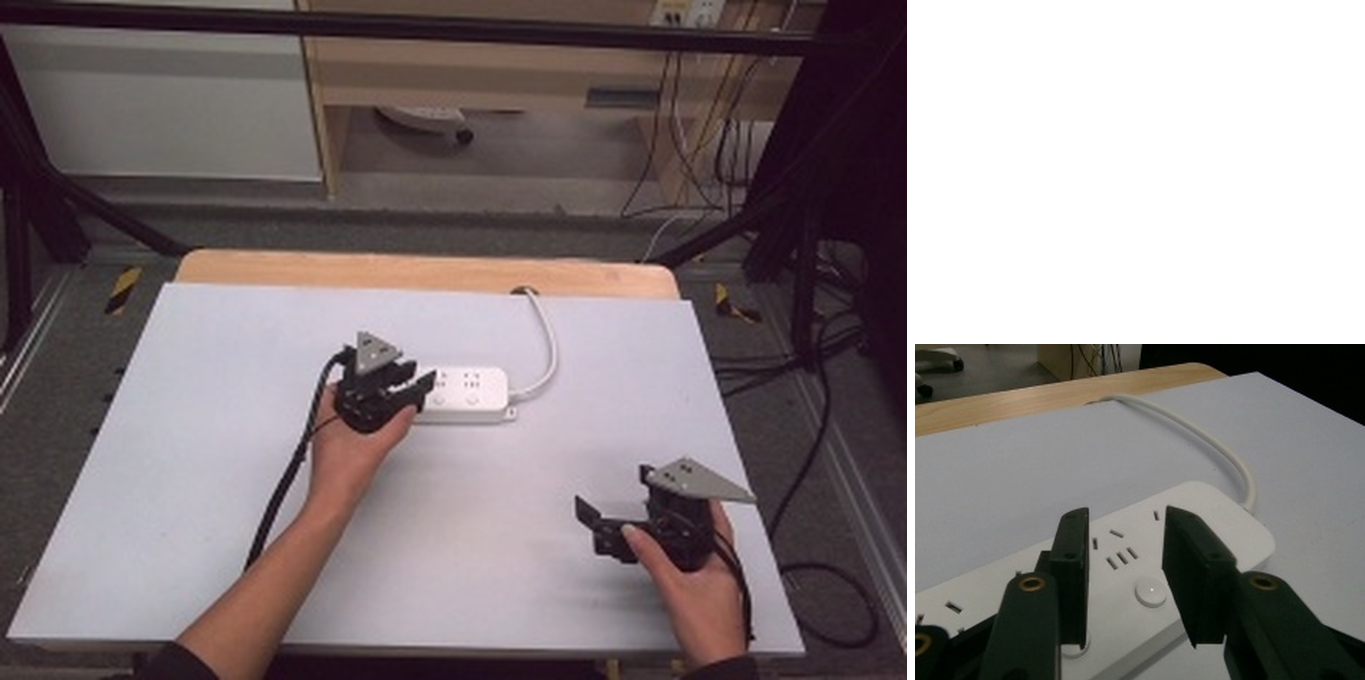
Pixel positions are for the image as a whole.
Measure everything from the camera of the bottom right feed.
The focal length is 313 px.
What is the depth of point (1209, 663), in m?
0.154
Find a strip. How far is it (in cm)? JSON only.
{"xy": [1227, 525], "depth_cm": 17.8}
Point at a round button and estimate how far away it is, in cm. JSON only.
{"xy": [1150, 593], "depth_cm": 14.1}
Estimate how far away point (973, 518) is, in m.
0.204
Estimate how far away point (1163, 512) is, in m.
0.180
